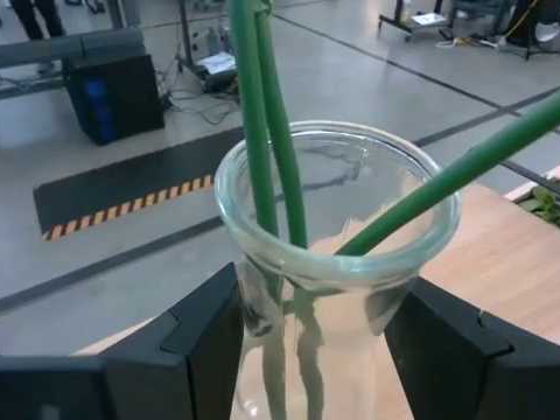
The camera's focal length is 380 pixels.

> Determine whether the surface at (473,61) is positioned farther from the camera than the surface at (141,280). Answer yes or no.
Yes
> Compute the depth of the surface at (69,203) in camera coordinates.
About 197cm.
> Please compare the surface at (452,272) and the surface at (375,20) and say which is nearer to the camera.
The surface at (452,272), it seems.
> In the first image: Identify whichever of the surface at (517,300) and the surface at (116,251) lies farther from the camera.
The surface at (116,251), I'd say.
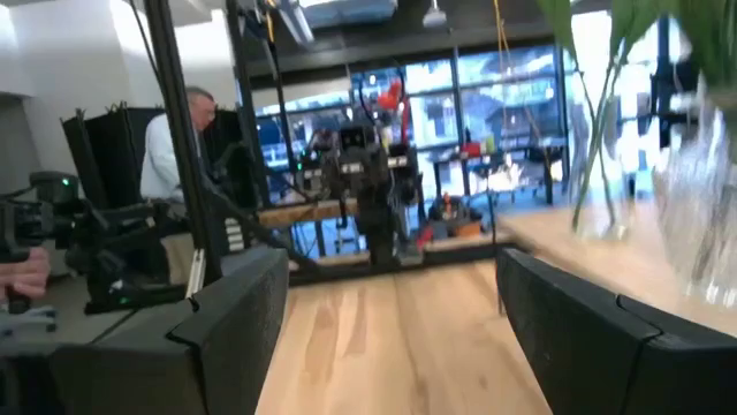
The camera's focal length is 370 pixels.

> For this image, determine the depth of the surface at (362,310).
Around 63cm.
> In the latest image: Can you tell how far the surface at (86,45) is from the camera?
About 364cm.
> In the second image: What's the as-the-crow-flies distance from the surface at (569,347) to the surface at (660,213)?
roughly 23cm
